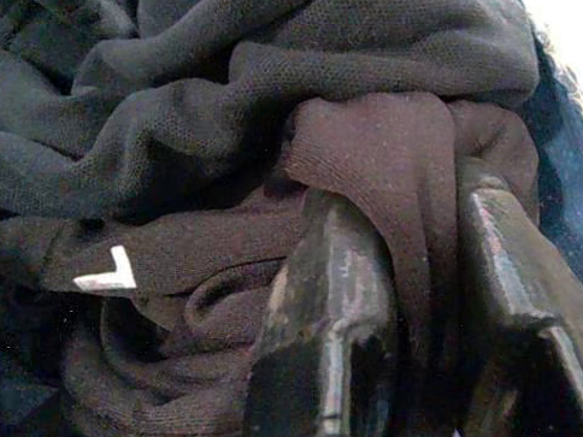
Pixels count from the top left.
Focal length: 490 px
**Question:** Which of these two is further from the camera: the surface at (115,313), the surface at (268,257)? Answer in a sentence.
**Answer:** The surface at (115,313) is more distant.

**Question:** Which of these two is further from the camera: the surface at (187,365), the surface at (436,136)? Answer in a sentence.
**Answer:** The surface at (187,365) is more distant.

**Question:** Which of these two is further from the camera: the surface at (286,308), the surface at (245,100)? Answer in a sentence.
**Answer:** The surface at (245,100) is more distant.

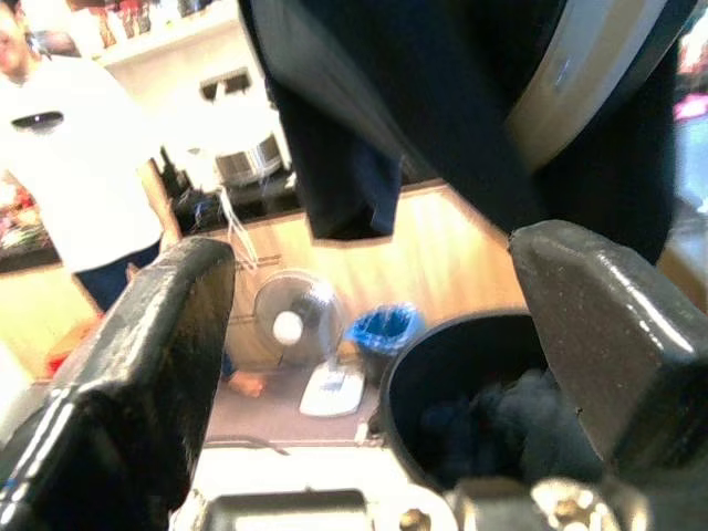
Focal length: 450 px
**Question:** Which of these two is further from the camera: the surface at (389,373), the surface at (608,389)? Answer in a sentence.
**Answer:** The surface at (389,373) is more distant.

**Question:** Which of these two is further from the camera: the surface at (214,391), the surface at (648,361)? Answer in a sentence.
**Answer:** The surface at (214,391) is more distant.

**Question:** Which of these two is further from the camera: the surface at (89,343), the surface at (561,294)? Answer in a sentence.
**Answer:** The surface at (561,294) is more distant.

